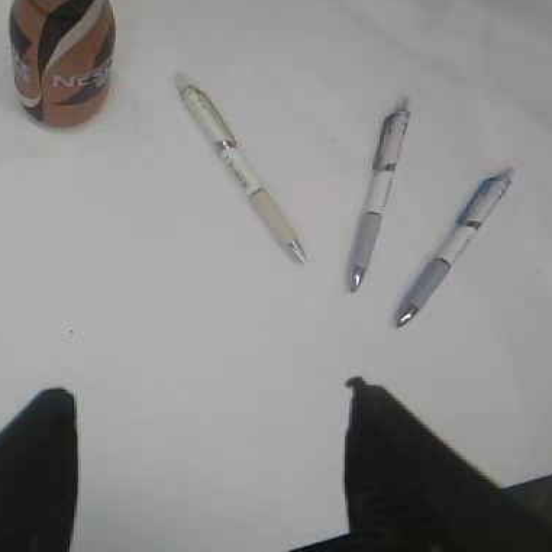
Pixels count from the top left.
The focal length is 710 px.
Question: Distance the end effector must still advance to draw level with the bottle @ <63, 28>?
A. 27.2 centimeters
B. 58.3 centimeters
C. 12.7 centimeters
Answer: A

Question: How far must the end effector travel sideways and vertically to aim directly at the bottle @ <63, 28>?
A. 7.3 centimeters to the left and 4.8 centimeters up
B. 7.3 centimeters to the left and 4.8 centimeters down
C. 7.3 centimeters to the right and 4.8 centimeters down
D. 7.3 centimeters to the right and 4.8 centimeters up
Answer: A

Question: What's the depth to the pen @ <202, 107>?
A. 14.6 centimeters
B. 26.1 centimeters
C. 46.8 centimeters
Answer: C

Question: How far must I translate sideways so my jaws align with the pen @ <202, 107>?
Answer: 0.4 centimeters to the left.

